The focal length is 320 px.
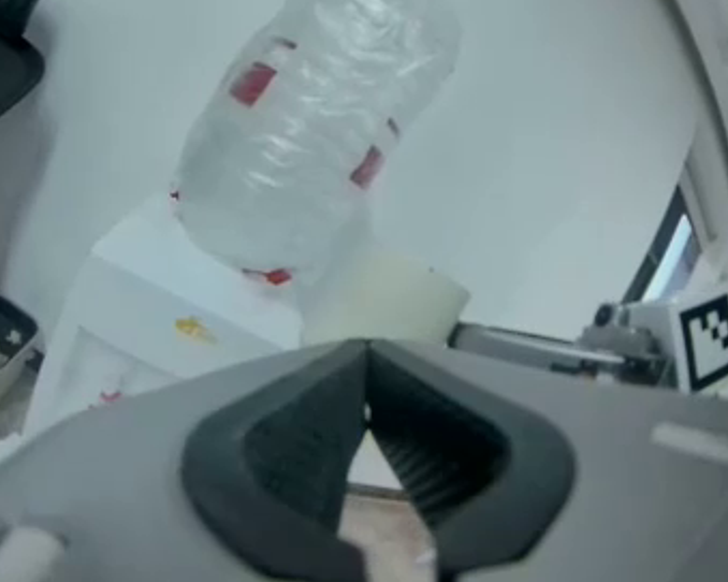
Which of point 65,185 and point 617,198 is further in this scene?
point 617,198

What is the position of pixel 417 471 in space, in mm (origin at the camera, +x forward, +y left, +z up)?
(108, -17, -60)

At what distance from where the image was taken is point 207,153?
34.5 cm

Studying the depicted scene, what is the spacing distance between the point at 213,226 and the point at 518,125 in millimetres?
946

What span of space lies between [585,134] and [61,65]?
64.76 inches

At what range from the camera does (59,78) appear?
18.24 inches

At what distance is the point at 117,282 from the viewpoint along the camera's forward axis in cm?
30.5

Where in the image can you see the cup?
(391,295)

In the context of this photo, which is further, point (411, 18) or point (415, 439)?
point (411, 18)

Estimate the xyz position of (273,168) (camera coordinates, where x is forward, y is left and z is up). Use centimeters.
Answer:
(34.8, 10.6, 13.8)

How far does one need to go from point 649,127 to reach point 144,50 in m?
1.96

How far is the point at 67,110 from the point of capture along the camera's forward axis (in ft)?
1.66

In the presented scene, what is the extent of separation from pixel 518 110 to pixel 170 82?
1.00 meters

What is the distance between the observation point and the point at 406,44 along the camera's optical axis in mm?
311

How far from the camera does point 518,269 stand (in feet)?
3.62

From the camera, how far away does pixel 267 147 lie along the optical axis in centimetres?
33.6

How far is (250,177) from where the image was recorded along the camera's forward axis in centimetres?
34.8

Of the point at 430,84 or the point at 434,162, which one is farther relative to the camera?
the point at 434,162

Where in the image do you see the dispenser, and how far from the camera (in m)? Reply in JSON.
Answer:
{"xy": [157, 327], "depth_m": 0.342}
